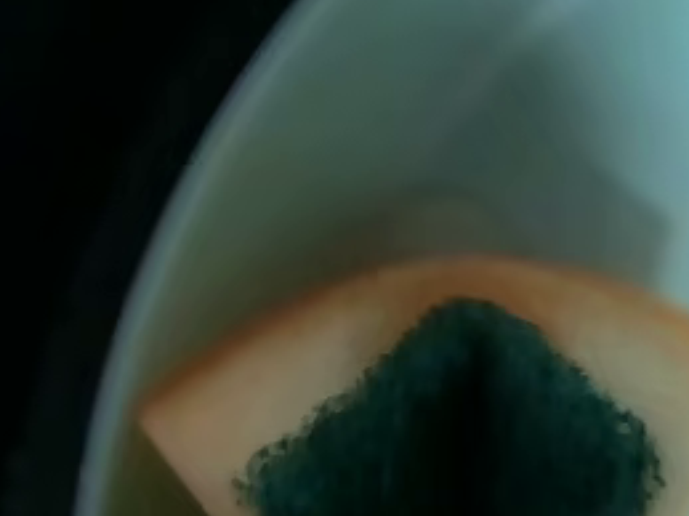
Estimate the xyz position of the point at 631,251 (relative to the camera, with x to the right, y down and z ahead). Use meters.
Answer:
(0.031, -0.001, 0.089)

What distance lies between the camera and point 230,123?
87 mm

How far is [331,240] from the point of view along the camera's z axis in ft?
0.297

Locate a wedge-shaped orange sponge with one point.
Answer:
(458,501)

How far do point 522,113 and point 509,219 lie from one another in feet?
0.036

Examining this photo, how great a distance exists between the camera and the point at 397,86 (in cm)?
8.8

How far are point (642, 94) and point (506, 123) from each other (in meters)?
0.014

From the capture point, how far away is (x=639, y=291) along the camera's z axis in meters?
0.089

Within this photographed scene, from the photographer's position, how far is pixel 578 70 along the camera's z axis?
0.286 feet

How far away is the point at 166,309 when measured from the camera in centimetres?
8.8

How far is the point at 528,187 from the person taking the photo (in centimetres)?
8.9

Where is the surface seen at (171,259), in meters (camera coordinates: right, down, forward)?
(-0.016, 0.000, 0.088)

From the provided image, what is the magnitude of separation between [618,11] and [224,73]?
40 mm

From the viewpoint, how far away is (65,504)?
8.8cm
